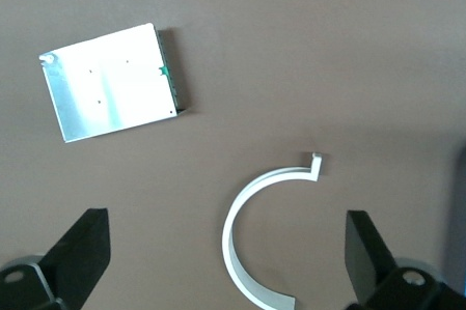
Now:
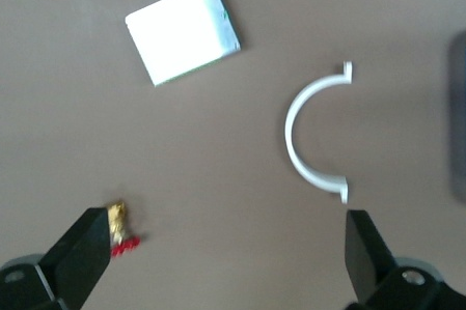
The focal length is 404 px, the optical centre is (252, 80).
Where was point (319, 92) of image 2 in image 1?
[274, 185]
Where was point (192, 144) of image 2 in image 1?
[108, 219]
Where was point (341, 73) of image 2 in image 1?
[307, 166]
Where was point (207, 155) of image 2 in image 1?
[124, 235]
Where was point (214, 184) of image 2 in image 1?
[128, 273]
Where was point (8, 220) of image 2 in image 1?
out of view
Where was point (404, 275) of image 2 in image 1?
on the gripper
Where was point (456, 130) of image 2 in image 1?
[451, 265]
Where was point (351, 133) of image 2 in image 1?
[310, 243]
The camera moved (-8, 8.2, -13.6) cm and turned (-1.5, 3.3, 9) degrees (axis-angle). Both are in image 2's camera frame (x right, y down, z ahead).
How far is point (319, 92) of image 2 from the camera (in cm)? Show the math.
In image 1: (274, 185)
Lens distortion: small
Corrected for the turn = (274, 185) rotated by (1.5, -3.3, -9) degrees = (266, 171)
Shift in y = 171 − 92 = 79 px
Pixels from centre = 171 − 80 = 91 px
Depth = (focal length × move down − pixels from centre × move ahead) / shift = (404 × 8.2 − 91 × (-13.6)) / 79 = (3312.8 − (-1237.6)) / 79 = 4550.4 / 79 = 57.6 cm
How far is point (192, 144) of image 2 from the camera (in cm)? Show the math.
In image 1: (108, 219)
Lens distortion: small
Corrected for the turn = (108, 219) rotated by (1.5, -3.3, -9) degrees = (106, 233)
Shift in y = 233 − 144 = 89 px
Pixels from centre = 233 − 80 = 153 px
Depth = (focal length × move down − pixels from centre × move ahead) / shift = (404 × 8.2 − 153 × (-13.6)) / 89 = (3312.8 − (-2080.8)) / 89 = 5393.6 / 89 = 60.6 cm
